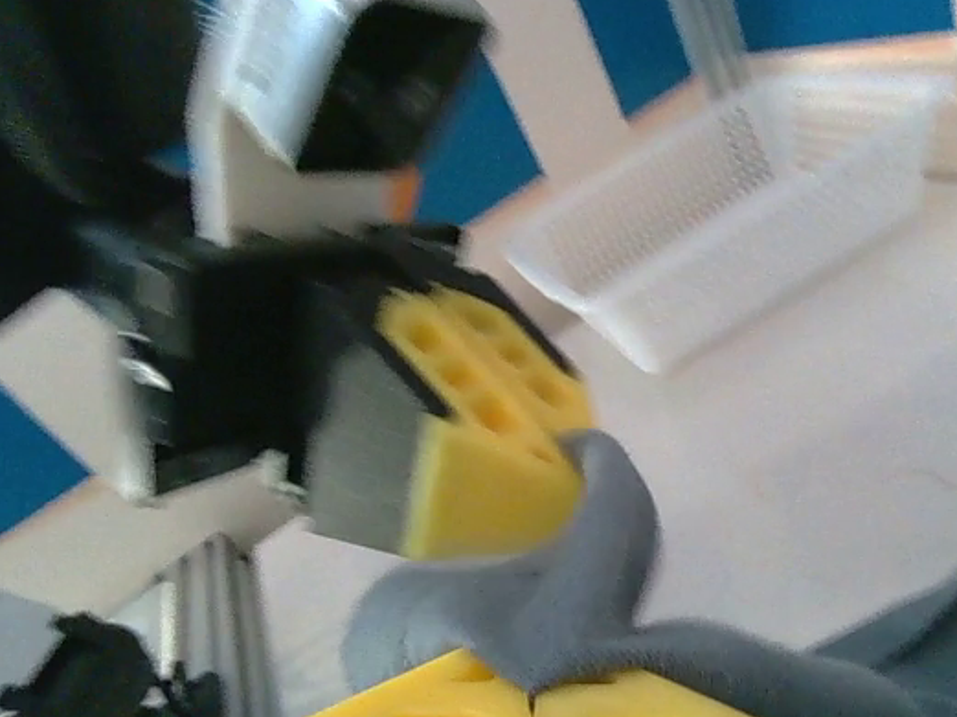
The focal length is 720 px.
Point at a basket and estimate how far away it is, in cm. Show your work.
Location: (776, 210)
Edge pixels: (572, 308), (940, 82)
Apparent size = sqrt((940 - 572)**2 + (308 - 82)**2) = 432 px
Real size ~ 33.1 cm
Distance from the camera = focal length * real size / apparent size = 720 * 33.1 / 432 = 55.2 cm
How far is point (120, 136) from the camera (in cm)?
18.5
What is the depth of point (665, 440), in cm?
53.8
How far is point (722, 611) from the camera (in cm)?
40.1
